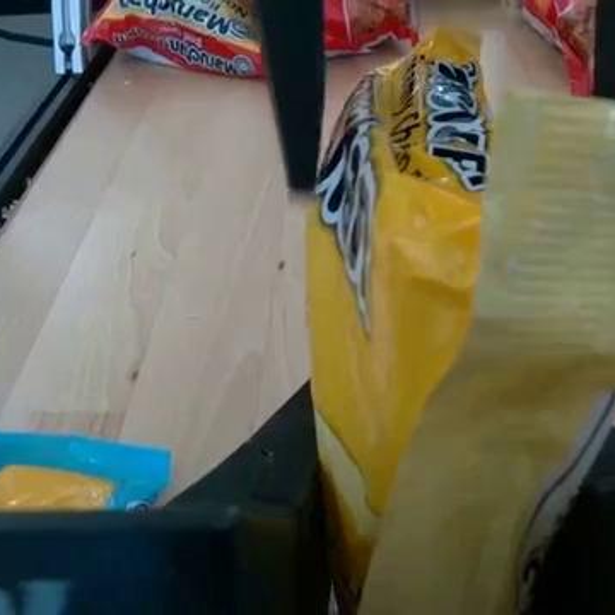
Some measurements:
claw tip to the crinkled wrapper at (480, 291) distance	0.06 m
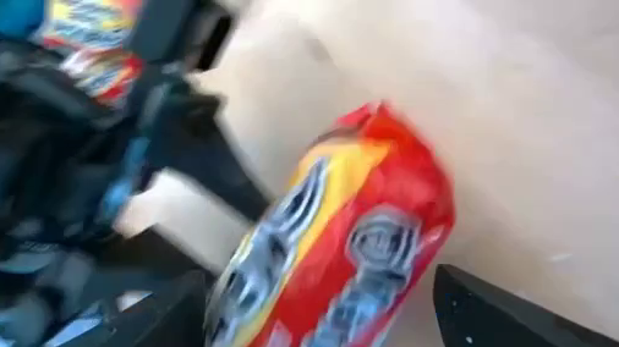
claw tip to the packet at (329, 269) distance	0.02 m
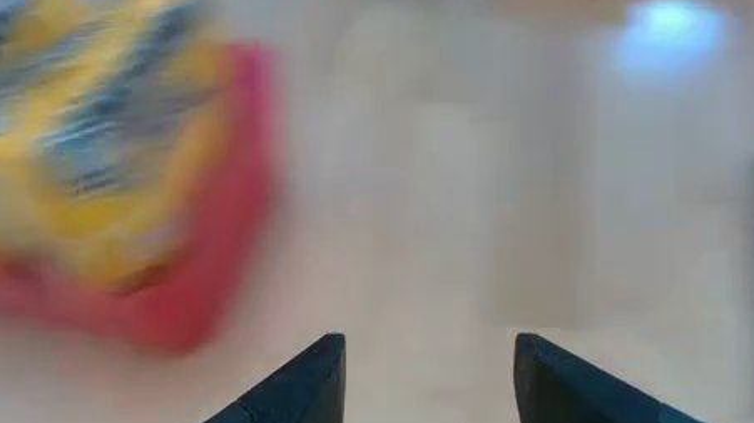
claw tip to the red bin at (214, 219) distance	0.12 m
